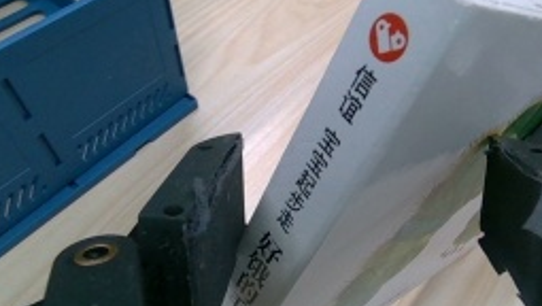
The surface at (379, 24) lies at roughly 6.2 cm from the camera.
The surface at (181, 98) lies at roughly 29.1 cm from the camera.
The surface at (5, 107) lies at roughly 20.3 cm from the camera.
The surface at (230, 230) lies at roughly 9.0 cm from the camera.
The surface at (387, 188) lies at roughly 8.0 cm from the camera.
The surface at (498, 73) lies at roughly 7.1 cm from the camera.
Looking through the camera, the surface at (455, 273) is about 22.8 cm away.
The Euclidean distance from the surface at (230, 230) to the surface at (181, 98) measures 21.2 cm.
